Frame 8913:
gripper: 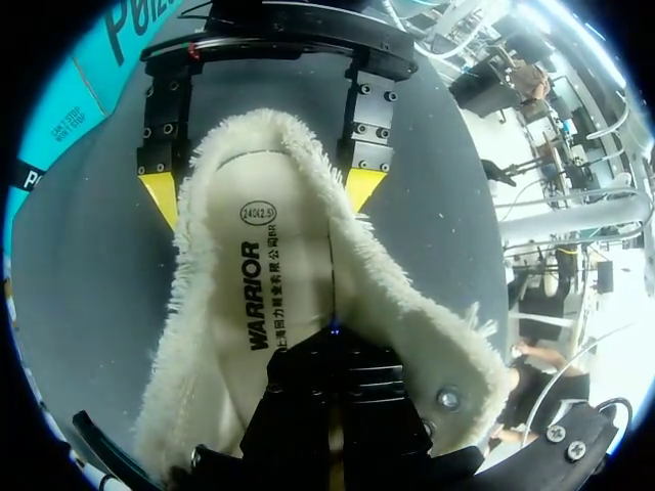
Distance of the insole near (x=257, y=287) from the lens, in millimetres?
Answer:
99
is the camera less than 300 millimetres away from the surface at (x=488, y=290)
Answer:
yes
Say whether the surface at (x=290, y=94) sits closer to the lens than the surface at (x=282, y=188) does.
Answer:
no
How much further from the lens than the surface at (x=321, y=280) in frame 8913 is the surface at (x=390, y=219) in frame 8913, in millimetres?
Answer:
40
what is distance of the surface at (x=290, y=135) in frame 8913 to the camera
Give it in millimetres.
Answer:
81
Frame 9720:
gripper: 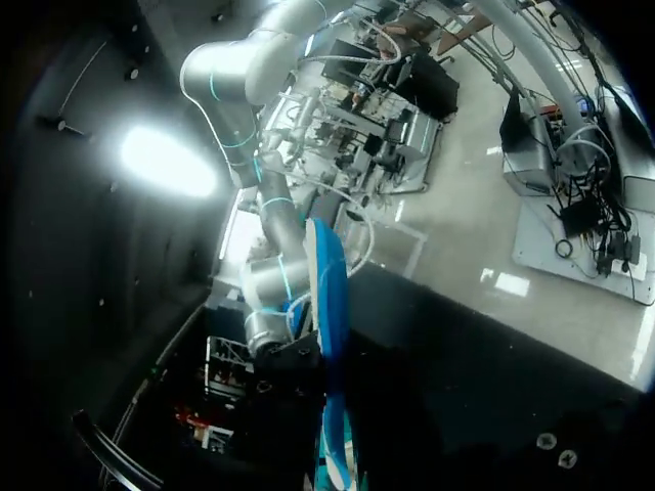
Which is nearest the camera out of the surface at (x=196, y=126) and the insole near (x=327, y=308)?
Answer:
insole near (x=327, y=308)
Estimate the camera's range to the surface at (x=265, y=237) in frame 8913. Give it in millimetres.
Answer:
97
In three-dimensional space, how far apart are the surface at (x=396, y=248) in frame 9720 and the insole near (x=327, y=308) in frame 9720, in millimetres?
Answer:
1821
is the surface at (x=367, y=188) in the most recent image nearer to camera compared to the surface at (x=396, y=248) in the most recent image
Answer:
no
